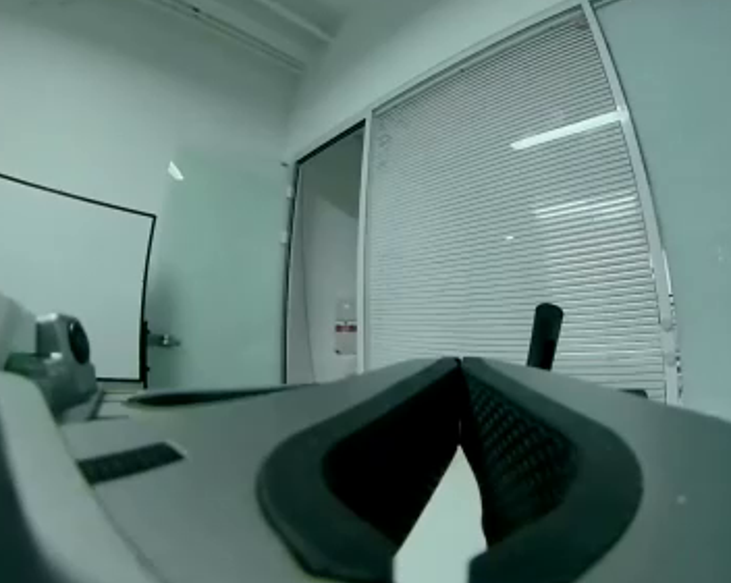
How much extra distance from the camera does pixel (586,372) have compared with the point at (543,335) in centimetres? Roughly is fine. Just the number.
33
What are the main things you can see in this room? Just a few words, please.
Whiteboard, glass door, window blinds, gripper fingers, black upright stick
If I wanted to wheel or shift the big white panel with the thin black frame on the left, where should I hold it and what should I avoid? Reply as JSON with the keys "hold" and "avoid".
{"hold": "the black frame along its edges", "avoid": "pressing on or smudging the white surface"}
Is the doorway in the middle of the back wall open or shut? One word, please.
Open
